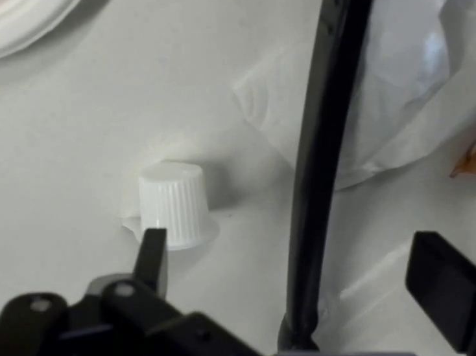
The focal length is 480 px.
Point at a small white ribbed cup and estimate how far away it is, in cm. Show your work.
Pixel: (171, 180)
Endpoints: (161, 163), (185, 249)
Size in the image = sqrt((185 - 161)^2 + (249 - 163)^2) = 89 px
Real size ≈ 3.8 cm
Distance from the camera = focal length * real size / size in the image = 480 * 3.8 / 89 = 20.5 cm
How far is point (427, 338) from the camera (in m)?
0.28
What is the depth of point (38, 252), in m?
0.23
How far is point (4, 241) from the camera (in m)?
0.23
